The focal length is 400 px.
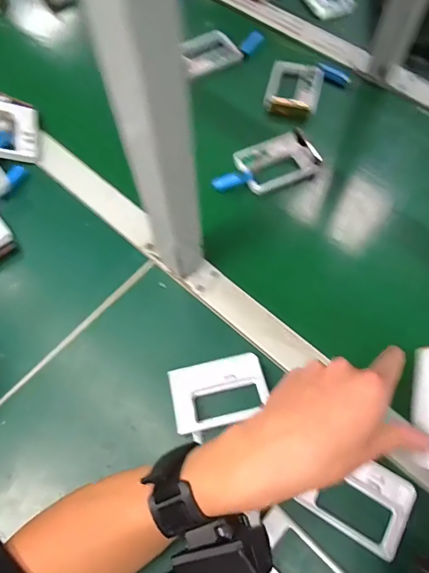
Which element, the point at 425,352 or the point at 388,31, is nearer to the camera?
the point at 425,352

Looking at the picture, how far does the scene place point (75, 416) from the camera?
442mm

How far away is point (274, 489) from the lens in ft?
0.805

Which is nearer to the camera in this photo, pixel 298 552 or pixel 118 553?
pixel 118 553

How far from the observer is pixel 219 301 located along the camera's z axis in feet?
1.551

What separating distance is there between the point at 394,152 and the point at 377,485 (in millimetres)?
502

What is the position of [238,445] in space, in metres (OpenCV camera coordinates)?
(0.015, 0.102, 0.260)

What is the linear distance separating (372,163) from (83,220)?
470 mm

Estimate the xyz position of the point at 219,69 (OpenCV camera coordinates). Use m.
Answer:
(0.008, -0.339, 0.634)

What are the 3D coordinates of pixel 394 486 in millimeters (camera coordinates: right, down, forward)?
(170, 188, 381)

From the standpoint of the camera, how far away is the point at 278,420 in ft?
0.852

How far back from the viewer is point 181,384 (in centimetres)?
41.3

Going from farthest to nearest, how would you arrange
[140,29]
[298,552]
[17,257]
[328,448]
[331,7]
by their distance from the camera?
[331,7] > [17,257] > [298,552] > [328,448] > [140,29]

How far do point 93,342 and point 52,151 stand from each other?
0.937 feet

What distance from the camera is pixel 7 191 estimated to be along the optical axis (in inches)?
20.70

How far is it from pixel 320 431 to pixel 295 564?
0.646ft

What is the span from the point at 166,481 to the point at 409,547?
0.790 ft

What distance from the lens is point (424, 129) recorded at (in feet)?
2.028

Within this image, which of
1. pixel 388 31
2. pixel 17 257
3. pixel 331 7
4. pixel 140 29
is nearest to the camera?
pixel 140 29

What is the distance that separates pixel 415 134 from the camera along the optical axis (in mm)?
626

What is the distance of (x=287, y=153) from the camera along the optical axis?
22.00 inches

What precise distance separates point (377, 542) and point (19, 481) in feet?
1.142

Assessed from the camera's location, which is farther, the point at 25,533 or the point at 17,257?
the point at 17,257
